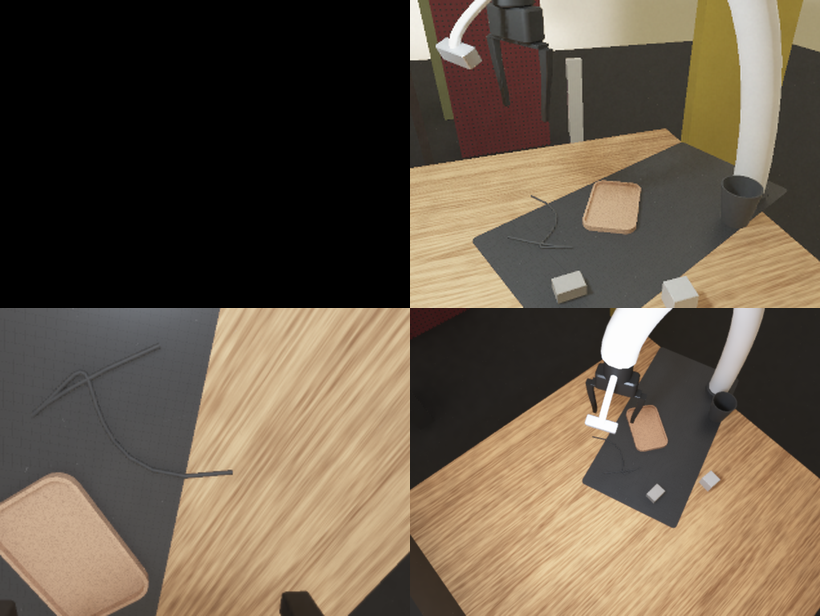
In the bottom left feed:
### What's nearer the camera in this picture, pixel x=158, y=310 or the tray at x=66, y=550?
pixel x=158, y=310

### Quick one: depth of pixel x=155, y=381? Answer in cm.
34.4 cm

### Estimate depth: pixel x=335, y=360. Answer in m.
0.358 m

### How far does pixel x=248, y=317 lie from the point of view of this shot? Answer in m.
0.336 m

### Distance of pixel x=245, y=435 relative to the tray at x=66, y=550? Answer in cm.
21.5 cm

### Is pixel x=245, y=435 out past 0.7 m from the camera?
no

